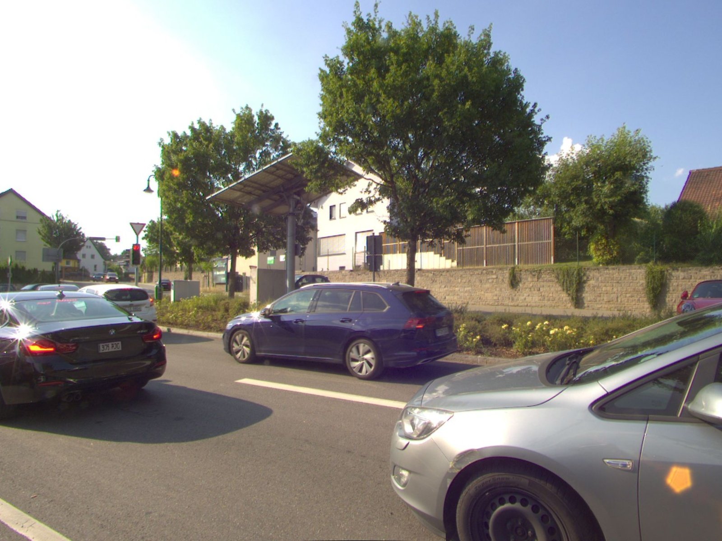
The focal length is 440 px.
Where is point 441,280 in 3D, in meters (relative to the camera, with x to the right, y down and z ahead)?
(4.88, 0.59, 27.03)

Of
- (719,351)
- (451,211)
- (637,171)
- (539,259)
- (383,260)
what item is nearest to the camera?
(719,351)

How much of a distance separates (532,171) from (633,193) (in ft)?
49.8

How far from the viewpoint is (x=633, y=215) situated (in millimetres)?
21056

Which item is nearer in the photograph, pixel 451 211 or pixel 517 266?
pixel 451 211

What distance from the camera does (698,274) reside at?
17736mm

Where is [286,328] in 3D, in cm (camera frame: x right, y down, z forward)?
(-129, 97, 759)

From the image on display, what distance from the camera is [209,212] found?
16.7 meters

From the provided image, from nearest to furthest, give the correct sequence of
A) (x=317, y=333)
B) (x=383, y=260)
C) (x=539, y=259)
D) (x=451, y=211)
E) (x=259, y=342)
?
(x=317, y=333) < (x=259, y=342) < (x=451, y=211) < (x=383, y=260) < (x=539, y=259)

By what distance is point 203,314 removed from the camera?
1608cm

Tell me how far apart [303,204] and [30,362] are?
13141 millimetres

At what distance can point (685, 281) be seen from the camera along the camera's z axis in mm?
18070

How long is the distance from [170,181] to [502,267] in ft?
56.3

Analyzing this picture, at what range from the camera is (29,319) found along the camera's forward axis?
4964 mm

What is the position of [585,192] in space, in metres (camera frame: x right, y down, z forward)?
(10.14, -3.40, 20.22)

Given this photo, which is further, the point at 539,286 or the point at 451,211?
the point at 539,286

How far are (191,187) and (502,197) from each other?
1153 centimetres

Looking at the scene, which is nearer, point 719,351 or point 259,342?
point 719,351

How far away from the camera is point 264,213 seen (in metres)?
16.7

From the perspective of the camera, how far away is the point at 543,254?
2472 cm

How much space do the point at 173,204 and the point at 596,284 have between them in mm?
18853

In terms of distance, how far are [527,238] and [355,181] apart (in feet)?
55.7

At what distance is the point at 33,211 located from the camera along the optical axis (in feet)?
198
